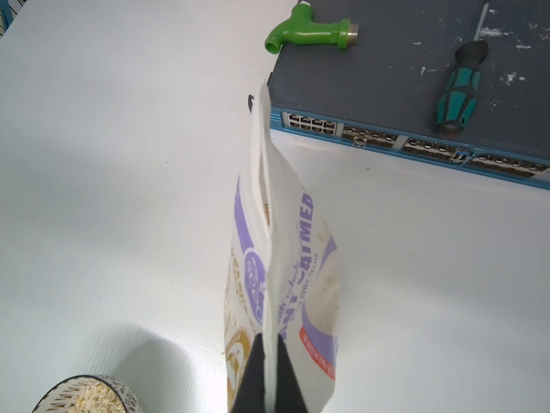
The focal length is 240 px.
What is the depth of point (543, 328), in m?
0.222
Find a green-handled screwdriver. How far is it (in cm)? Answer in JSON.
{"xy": [459, 98], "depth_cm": 21.6}
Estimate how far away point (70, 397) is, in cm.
23.7
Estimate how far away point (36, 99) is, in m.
0.414
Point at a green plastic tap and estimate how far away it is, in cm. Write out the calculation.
Location: (312, 36)
Edges: (274, 28), (353, 23)
Apparent size = sqrt((353 - 274)**2 + (28 - 23)**2) = 79 px
Actual size ~ 8.9 cm
Distance = focal length * actual size / apparent size = 240 * 8.9 / 79 = 27.0 cm
